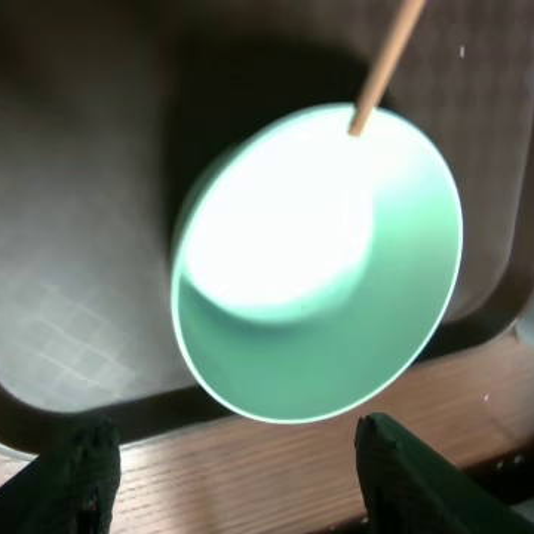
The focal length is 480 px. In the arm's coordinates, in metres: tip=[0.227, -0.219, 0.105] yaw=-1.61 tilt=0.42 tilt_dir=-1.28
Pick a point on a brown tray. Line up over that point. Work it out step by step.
Brown tray: pixel (54, 109)
Spot straight below the gripper: (122, 269)
Error right in the image ≈ -0.019 m
Error up in the image ≈ 0.061 m
Image right, in the arm's axes = (cos(yaw), sin(yaw)) = (cos(-1.61), sin(-1.61)) = (-0.039, -0.999)
Image up, in the arm's axes = (-sin(yaw), cos(yaw)) = (0.999, -0.039)
Move = error right · image right + error up · image up = -0.019 · (-0.039, -0.999) + 0.061 · (0.999, -0.039) = (0.062, 0.017) m
Goal = tip + move = (0.227, -0.219) + (0.062, 0.017) = (0.289, -0.202) m
Length of the move = √(0.062² + 0.017²) = 0.064 m
Lined up already (within 0.02 m)? 0.064 ≥ 0.02, so no
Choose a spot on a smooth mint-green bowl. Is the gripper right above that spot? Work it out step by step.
Smooth mint-green bowl: pixel (300, 343)
Spot straight below the gripper: (122, 269)
Error right in the image ≈ 0.076 m
Error up in the image ≈ -0.041 m
Image right, in the arm's axes = (cos(yaw), sin(yaw)) = (cos(-1.61), sin(-1.61)) = (-0.039, -0.999)
Image up, in the arm's axes = (-sin(yaw), cos(yaw)) = (0.999, -0.039)
Move = error right · image right + error up · image up = 0.076 · (-0.039, -0.999) + (-0.041) · (0.999, -0.039) = (-0.044, -0.074) m
Goal = tip + move = (0.227, -0.219) + (-0.044, -0.074) = (0.183, -0.293) m
Length of the move = √((-0.044)² + (-0.074)²) = 0.086 m
Lined up (within 0.02 m)? 0.086 ≥ 0.02, so no
